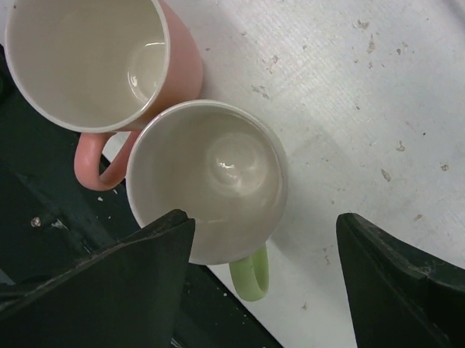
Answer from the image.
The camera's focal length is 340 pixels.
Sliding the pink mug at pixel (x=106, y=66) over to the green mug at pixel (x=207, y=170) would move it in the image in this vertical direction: down.
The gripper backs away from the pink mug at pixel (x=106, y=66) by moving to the right.
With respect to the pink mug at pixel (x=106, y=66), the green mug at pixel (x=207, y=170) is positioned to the right in the frame.
